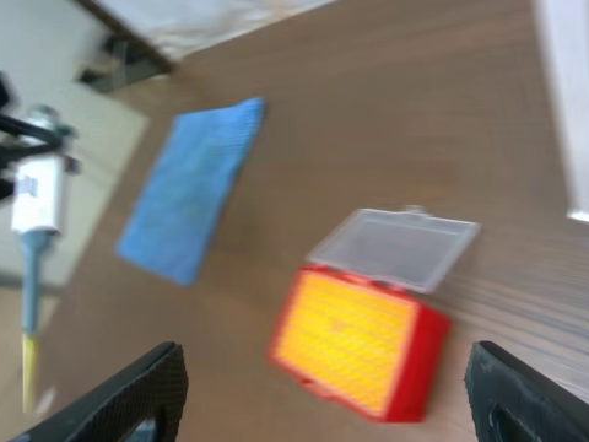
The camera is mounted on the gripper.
**Question:** In this picture, how far from the camera is the point at (x=207, y=174)? (in cm)
**Answer:** 67.6

**Question:** Estimate depth: the point at (x=441, y=419). (in cm)
**Answer:** 28.4

**Question:** What is the distance between the camera and the point at (x=203, y=22)? (in cm)
**Answer:** 84.8

**Question:** What distance is the point at (x=295, y=249) from the camera at? (in cm)
**Answer:** 46.5

**Question:** Which is at a greater distance from the camera, the point at (x=117, y=268) or the point at (x=139, y=337)?
**Answer:** point at (x=117, y=268)

**Question:** The point at (x=460, y=81) is how far from the camera? (in cm)
**Answer:** 39.5

**Question:** Measure how far the point at (x=460, y=81) and the point at (x=441, y=419) are from each other. (in cm)
**Answer:** 31.2

